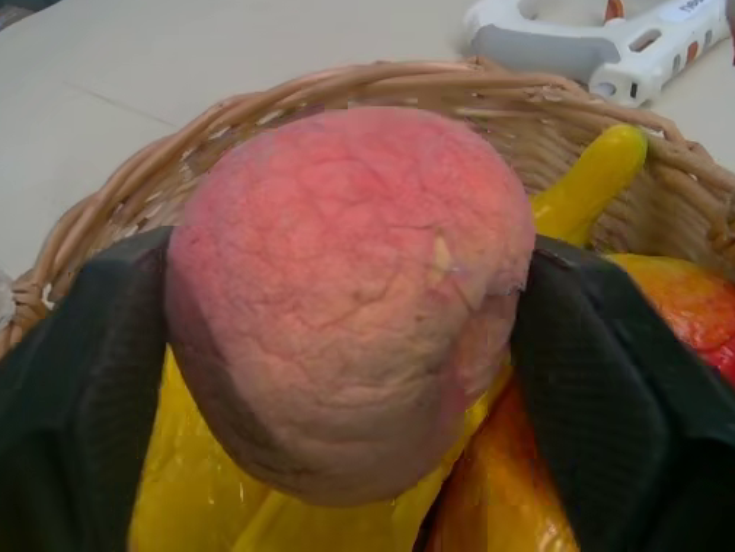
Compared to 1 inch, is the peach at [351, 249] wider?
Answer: yes
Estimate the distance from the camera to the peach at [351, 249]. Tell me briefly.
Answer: Approximately 2.8 inches.
